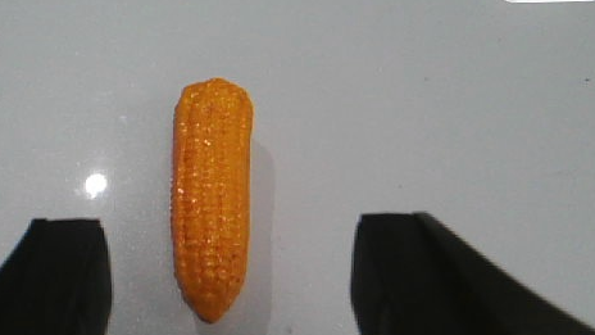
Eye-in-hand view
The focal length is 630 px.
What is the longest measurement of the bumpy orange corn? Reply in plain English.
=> It's 0.131 m long.
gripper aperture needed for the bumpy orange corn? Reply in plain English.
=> Roughly 0.039 m.
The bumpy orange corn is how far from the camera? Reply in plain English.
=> It's 0.348 m away.
